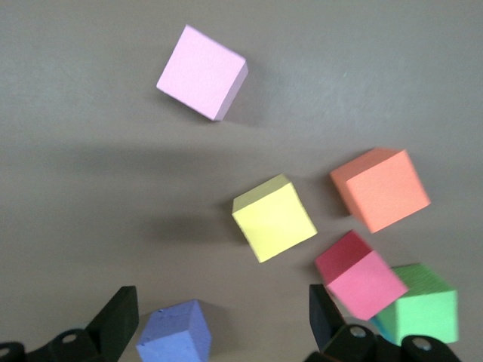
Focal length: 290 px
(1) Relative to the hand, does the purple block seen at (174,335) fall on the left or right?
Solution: Left.
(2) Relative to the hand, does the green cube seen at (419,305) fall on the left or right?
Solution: Right.
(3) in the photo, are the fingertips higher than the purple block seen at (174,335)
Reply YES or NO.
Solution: YES.
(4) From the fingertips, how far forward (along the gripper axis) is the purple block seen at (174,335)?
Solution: 13.7 cm.
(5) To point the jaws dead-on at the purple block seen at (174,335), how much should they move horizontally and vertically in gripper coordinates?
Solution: Left: 6.2 cm, then down: 12.3 cm.
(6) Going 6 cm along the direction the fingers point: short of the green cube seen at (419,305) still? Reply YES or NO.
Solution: YES.
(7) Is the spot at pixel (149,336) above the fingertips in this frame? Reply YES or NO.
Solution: NO.
